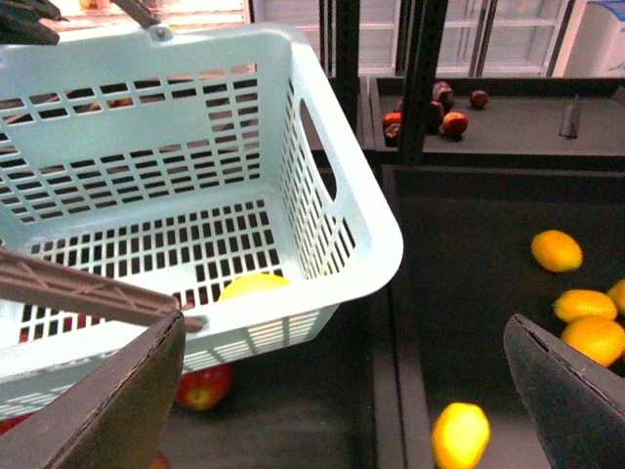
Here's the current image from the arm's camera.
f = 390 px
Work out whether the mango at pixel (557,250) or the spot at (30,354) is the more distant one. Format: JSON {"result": "mango at pixel (557,250)"}
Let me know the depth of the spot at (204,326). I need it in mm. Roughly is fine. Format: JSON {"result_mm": 181}
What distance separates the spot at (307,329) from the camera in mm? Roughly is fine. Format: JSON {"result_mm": 386}
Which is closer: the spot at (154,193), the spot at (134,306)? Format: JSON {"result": "spot at (134,306)"}
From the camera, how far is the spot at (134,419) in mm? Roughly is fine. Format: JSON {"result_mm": 76}
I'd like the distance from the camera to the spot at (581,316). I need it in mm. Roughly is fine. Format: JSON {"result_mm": 536}
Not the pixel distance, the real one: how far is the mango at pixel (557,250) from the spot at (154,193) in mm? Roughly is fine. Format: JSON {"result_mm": 638}
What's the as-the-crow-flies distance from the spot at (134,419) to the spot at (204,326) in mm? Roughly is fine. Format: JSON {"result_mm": 106}
